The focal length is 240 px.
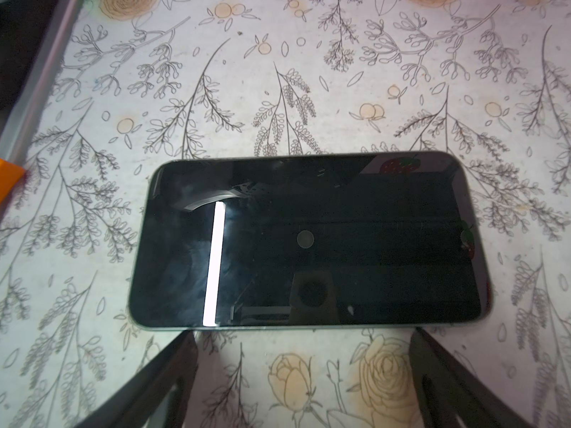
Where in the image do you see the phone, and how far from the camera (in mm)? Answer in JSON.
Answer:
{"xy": [309, 241], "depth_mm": 106}

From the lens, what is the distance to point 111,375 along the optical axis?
0.103 metres

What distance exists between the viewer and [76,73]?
150 mm

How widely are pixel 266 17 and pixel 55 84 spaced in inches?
5.14

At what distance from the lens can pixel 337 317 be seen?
0.097m

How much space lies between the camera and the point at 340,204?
0.110m

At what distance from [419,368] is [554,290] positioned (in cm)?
7.3

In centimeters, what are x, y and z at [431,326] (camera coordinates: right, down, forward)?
(6.1, 4.4, 9.6)

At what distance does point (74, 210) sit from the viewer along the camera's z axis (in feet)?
0.411

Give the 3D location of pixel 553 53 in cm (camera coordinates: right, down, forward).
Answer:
(16.2, -9.1, 13.1)

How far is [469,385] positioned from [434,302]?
0.036 meters

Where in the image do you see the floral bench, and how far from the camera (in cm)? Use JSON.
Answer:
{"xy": [298, 93], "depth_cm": 13.6}

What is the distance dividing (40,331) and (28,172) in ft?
0.248

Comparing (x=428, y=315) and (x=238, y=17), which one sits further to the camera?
(x=238, y=17)

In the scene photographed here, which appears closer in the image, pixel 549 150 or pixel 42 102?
pixel 549 150

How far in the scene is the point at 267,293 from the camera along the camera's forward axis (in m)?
0.102

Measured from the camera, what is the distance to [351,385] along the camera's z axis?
9.4 centimetres

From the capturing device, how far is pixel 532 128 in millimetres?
119

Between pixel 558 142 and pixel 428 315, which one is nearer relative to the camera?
pixel 428 315
